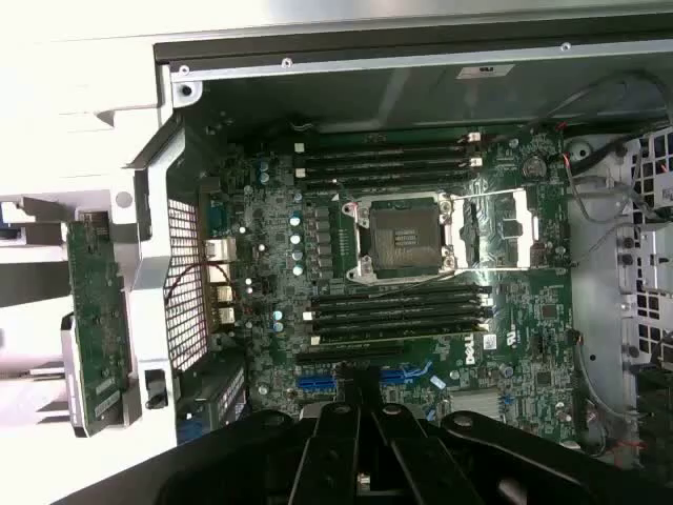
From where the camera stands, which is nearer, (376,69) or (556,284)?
(376,69)

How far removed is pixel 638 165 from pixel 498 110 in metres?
0.142

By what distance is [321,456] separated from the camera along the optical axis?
0.083m

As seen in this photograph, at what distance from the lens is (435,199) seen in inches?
13.77

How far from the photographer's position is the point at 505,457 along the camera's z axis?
0.090 m

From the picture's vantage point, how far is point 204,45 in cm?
19.8

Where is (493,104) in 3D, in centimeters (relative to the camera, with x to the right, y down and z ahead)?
(11.7, -11.3, 30.5)

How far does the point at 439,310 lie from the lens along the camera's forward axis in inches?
13.83

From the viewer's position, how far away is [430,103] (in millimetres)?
295

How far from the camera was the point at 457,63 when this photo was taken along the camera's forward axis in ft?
0.667

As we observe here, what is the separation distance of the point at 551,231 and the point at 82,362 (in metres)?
0.383

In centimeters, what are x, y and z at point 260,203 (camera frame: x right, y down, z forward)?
(-6.3, -4.5, 34.8)

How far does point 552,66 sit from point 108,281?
13.43 inches

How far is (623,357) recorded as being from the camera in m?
0.373

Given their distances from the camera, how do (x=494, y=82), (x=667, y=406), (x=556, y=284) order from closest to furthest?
(x=494, y=82), (x=667, y=406), (x=556, y=284)

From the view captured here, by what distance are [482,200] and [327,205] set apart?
131 mm

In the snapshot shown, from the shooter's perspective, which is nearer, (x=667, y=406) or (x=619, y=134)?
(x=667, y=406)
